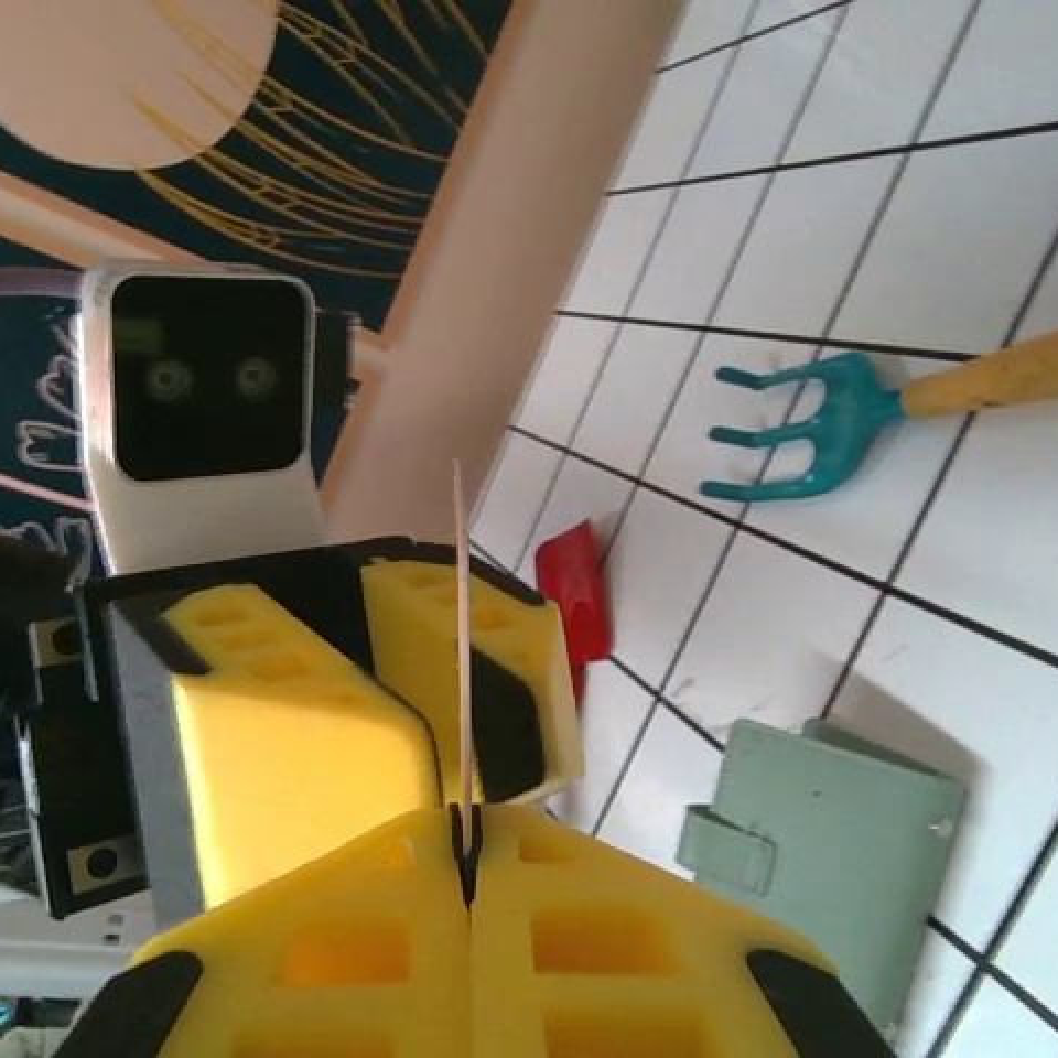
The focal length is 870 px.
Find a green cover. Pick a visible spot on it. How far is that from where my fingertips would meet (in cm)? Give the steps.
Where the fingertips would meet: pixel (470, 859), depth ≈ 9.3 cm
Green cover: pixel (827, 832), depth ≈ 33.2 cm
Forward = object depth − fingertip depth = 33.2 − 9.3 = 23.9 cm
Right of the fingertips ≈ 14.2 cm
Down from the fingertips ≈ 7.8 cm
Distance = √(forward² + right² + down²) = √(23.9² + 14.2² + 7.8²) = 28.9 cm
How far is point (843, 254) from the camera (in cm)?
44.0
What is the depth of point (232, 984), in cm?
6.0
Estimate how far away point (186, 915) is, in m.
0.132
